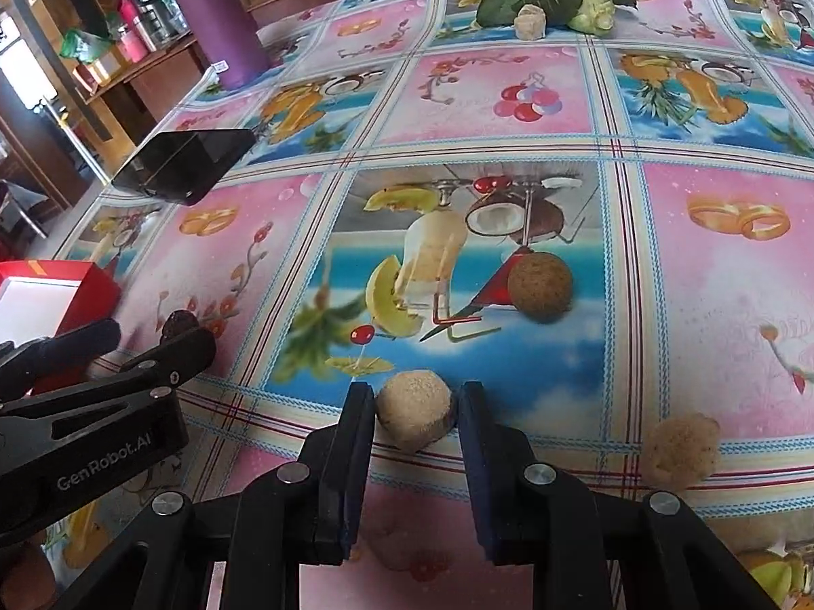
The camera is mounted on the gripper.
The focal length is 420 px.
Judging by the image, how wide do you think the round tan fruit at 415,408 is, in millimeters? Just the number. 23
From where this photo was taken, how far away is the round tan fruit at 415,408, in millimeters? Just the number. 116
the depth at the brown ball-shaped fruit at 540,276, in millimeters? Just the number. 126
